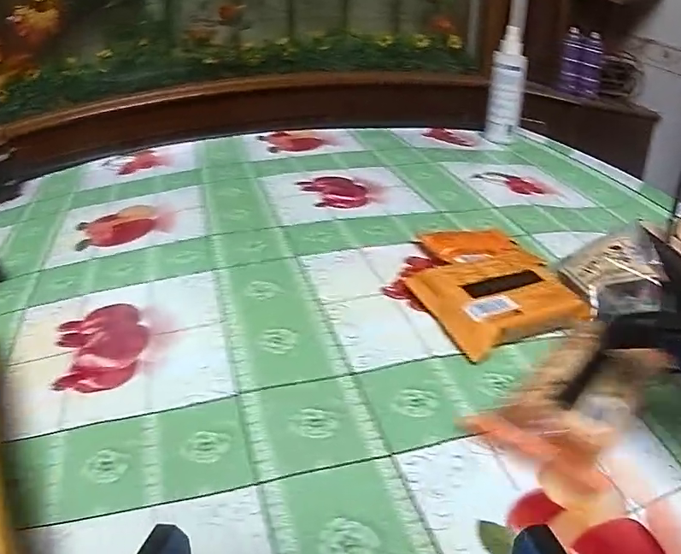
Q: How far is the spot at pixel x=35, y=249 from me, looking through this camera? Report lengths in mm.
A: Around 421 mm.
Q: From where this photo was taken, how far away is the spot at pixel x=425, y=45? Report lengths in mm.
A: Around 1435 mm.
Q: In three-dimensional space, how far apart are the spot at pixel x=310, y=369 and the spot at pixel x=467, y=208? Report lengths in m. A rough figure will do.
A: Around 0.28 m.
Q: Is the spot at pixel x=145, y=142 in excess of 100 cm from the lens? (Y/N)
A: Y.
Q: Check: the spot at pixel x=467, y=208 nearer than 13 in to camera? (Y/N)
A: N.
